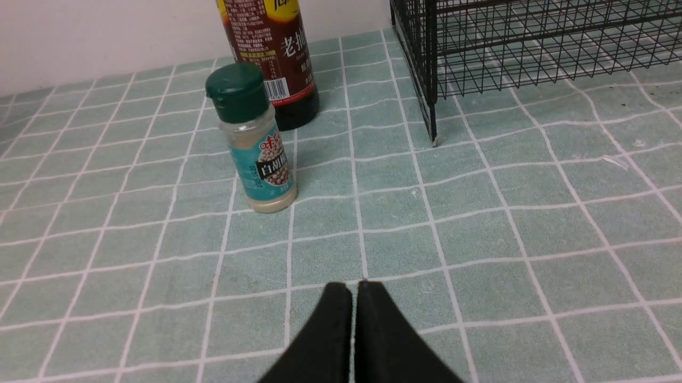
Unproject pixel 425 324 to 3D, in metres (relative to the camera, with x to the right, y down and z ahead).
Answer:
(0.045, 0.070, 0.266)

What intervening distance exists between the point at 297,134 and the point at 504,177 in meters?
0.180

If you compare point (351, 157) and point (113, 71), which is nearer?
point (351, 157)

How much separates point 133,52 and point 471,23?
0.381m

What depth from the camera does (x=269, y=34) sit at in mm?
371

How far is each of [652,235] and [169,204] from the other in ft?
1.088

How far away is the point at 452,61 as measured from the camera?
474mm

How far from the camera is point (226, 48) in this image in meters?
0.557

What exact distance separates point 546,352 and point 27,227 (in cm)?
37.9

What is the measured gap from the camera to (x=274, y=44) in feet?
1.236

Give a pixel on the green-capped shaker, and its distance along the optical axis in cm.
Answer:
(256, 140), 31.0 cm

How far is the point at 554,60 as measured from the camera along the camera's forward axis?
17.58 inches

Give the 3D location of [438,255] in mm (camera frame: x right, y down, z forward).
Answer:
(60, 36, 300)

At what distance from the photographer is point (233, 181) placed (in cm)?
38.5

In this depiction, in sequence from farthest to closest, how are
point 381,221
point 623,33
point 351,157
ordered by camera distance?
point 623,33
point 351,157
point 381,221

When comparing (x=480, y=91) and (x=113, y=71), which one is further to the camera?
(x=113, y=71)

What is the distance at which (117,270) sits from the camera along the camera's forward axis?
13.00 inches

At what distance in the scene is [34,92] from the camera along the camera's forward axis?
1.868 ft
